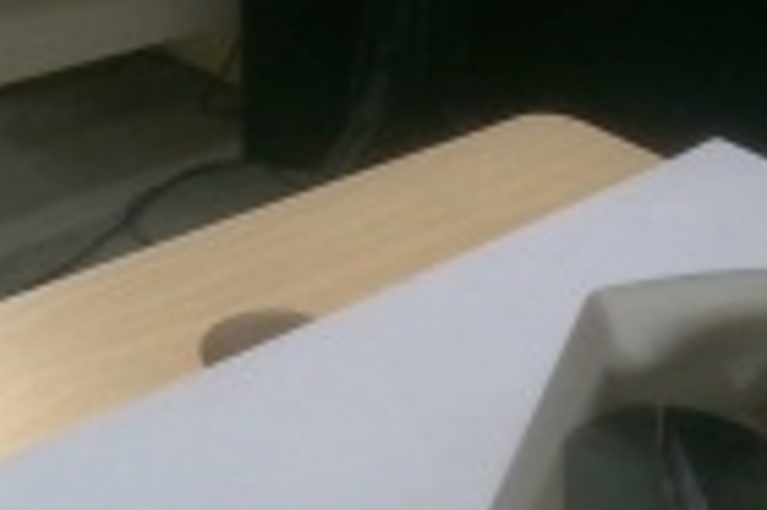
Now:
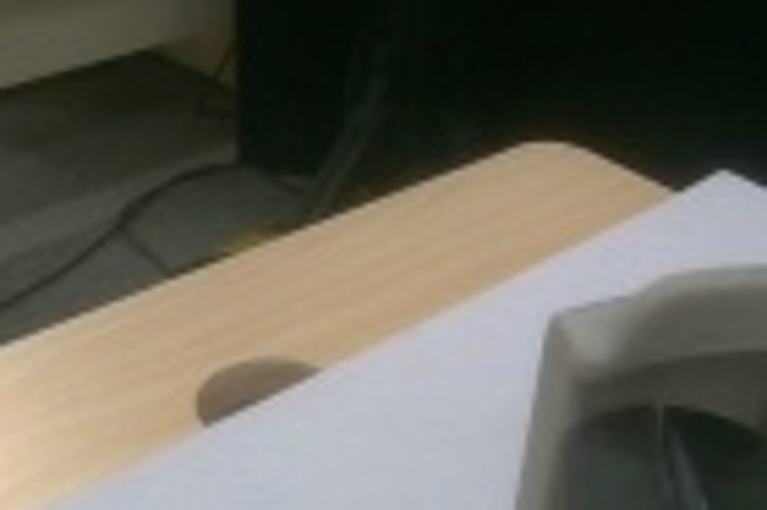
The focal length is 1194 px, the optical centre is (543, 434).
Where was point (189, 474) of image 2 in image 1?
[188, 414]
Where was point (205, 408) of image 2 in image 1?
[207, 351]
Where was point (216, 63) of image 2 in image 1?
[221, 61]
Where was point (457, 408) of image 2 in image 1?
[453, 352]
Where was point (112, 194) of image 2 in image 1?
[118, 190]
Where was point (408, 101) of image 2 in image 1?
[411, 94]
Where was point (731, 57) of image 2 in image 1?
[730, 46]
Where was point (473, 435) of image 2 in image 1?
[469, 377]
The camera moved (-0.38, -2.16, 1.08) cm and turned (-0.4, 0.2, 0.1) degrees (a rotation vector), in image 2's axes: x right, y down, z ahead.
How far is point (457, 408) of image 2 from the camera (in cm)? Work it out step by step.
Same point in image 1: (453, 352)
Lens distortion: small
With the camera's turn undone = (453, 352) rotated by (0.4, -0.2, -0.1) degrees = (449, 344)
Parallax in y = 344 - 408 = -64 px
Pixels from centre = 344 - 434 = -90 px
Depth = (focal length * move down - pixels from centre * move ahead) / parallax = (1194 * (-2.16) - (-90) * 1.08) / (-64) = (-2579.04 - (-97.2)) / (-64) = -2481.84 / (-64) = 38.8 cm
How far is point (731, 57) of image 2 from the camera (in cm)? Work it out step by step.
Same point in image 1: (730, 46)
Lens distortion: small
With the camera's turn undone = (730, 46) rotated by (0.4, -0.2, -0.1) degrees = (725, 37)
Parallax in y = 37 - 57 = -20 px
Pixels from centre = 37 - 434 = -397 px
Depth = (focal length * move down - pixels from centre * move ahead) / parallax = (1194 * (-2.16) - (-397) * 1.08) / (-20) = (-2579.04 - (-428.76)) / (-20) = -2150.28 / (-20) = 107.5 cm
